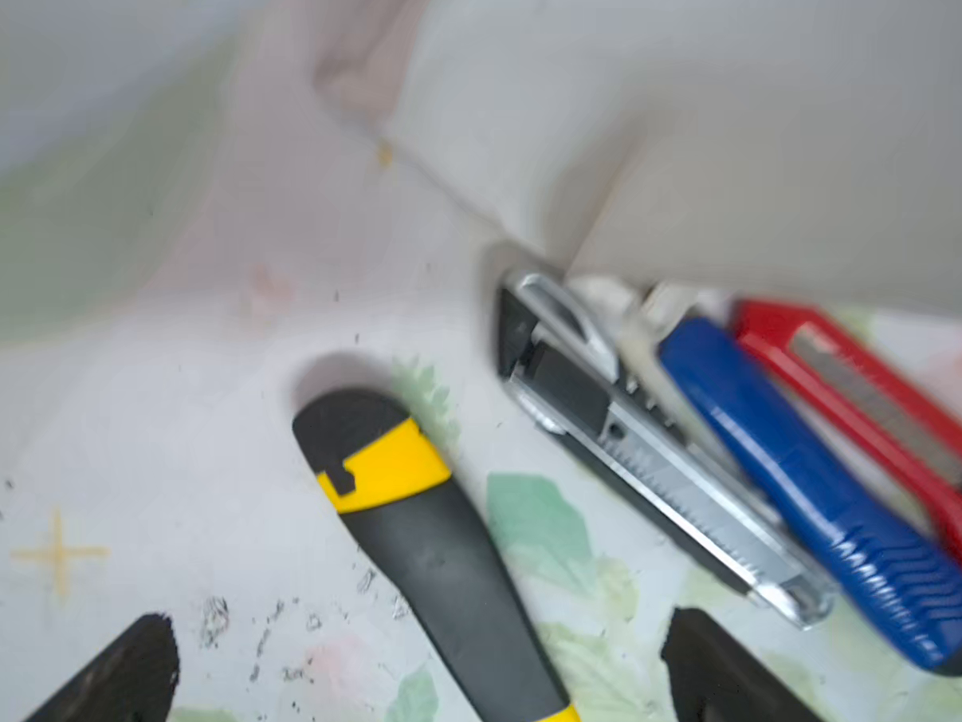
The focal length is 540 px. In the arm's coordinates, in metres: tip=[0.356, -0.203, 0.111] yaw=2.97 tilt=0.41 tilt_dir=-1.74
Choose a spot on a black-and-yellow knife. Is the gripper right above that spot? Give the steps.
Black-and-yellow knife: at (408, 513)
Going straight down, the gripper lands at: (428, 497)
Gap right in the image ≈ -0.006 m
Gap up in the image ≈ -0.004 m
Image right, in the arm's axes = (cos(yaw), sin(yaw)) = (cos(2.97), sin(2.97)) = (-0.985, 0.171)
Image up, in the arm's axes = (-sin(yaw), cos(yaw)) = (-0.171, -0.985)
Move = gap right · image right + gap up · image up = -0.006 · (-0.985, 0.171) + (-0.004) · (-0.171, -0.985) = (0.007, 0.003) m
Goal = tip + move = (0.356, -0.203) + (0.007, 0.003) = (0.363, -0.200) m
Length of the move = √(0.007² + 0.003²) = 0.008 m
Lined up (within 0.02 m)? 0.008 < 0.02, so yes
